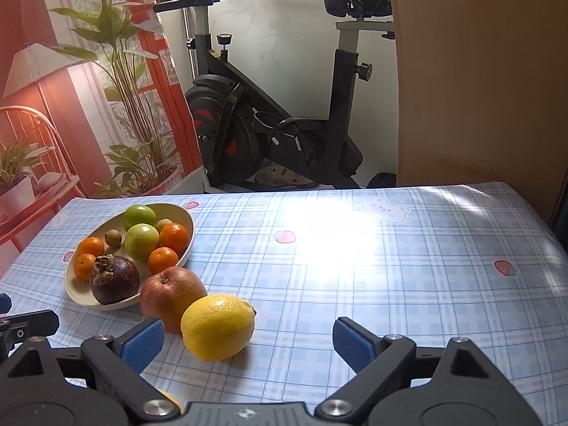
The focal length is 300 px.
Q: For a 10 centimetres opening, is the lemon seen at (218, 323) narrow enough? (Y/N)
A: Y.
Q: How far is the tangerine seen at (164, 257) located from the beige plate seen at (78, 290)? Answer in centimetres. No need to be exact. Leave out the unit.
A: 13
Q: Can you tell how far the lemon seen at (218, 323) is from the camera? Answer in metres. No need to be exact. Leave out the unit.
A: 0.23
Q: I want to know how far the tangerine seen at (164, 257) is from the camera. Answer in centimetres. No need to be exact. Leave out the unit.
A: 33
